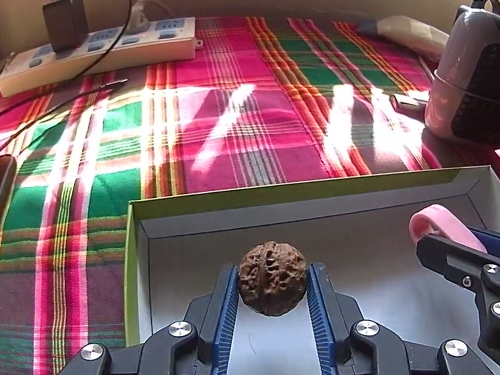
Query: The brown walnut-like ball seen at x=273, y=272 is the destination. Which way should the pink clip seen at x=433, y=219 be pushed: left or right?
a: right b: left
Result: b
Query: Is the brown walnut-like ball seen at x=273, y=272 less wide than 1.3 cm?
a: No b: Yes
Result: a
